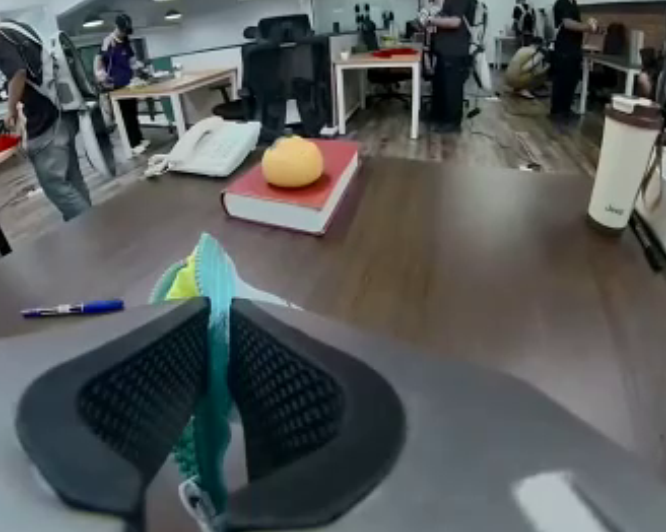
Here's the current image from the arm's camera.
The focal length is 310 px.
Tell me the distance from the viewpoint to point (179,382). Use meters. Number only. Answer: 0.096
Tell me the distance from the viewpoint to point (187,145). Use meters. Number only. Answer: 0.613
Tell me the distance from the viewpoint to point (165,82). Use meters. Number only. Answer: 2.170
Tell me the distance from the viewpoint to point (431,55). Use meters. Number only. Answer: 2.773
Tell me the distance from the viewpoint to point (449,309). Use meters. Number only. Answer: 0.358
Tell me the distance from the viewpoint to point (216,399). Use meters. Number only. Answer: 0.116
